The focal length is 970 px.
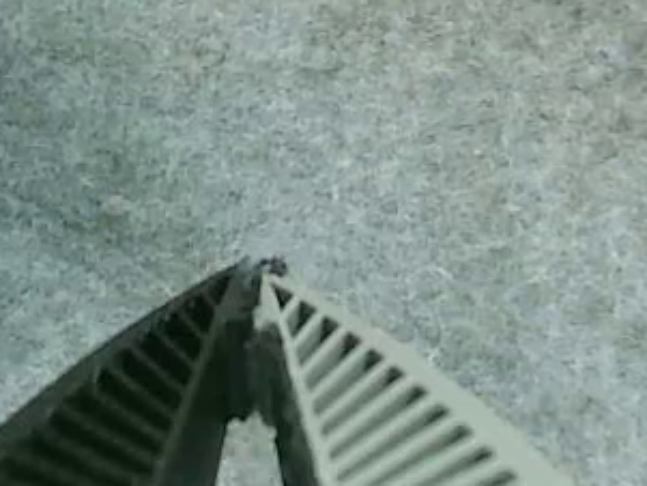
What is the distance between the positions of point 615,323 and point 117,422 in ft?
0.433

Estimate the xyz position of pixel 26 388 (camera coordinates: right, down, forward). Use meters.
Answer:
(-0.057, 0.028, 0.188)

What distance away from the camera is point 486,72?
21.6 cm

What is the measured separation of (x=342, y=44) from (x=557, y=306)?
0.073 metres

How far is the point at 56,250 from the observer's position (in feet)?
0.642

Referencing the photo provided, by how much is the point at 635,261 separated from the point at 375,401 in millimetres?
123

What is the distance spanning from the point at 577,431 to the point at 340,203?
0.064 m

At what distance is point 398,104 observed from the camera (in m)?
0.212

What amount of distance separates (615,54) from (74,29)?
122mm

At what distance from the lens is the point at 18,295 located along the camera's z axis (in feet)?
0.632

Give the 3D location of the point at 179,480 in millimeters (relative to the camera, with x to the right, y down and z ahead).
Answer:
(-14, 23, 99)

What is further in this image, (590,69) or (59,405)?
(590,69)

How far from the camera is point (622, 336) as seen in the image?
20.3cm

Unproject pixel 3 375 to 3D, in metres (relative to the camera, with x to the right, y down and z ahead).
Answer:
(-0.062, 0.025, 0.188)

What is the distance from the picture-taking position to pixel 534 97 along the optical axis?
0.216 meters

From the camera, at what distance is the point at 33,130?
202 millimetres

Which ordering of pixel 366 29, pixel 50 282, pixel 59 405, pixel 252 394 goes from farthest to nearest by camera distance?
1. pixel 366 29
2. pixel 50 282
3. pixel 252 394
4. pixel 59 405

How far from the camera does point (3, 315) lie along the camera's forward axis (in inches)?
7.53

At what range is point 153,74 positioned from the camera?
0.208 metres

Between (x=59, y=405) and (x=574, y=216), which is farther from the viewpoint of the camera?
(x=574, y=216)

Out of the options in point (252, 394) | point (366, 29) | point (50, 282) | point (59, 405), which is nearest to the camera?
point (59, 405)

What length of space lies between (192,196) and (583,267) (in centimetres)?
8.3

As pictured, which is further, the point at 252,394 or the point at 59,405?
the point at 252,394
